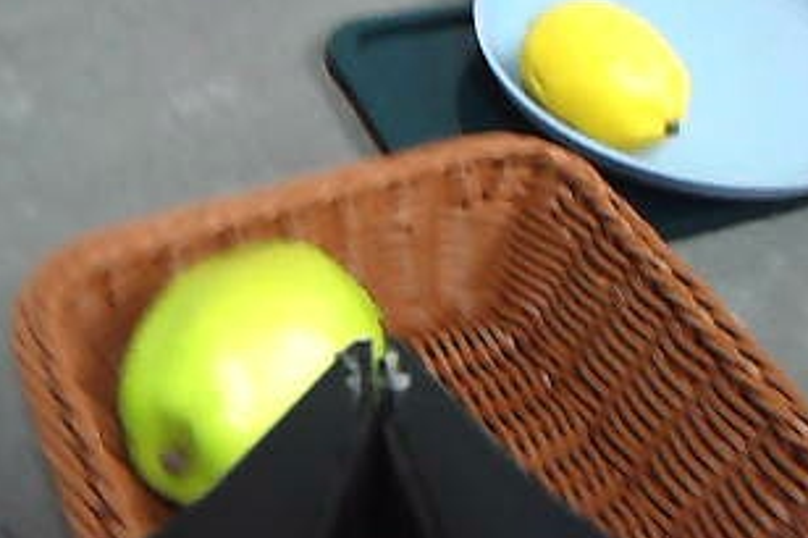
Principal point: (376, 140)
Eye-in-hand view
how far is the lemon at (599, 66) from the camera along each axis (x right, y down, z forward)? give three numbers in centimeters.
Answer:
(8.8, -2.9, 46.8)
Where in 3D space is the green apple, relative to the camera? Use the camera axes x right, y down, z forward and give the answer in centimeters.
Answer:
(-3.2, 4.8, 31.3)
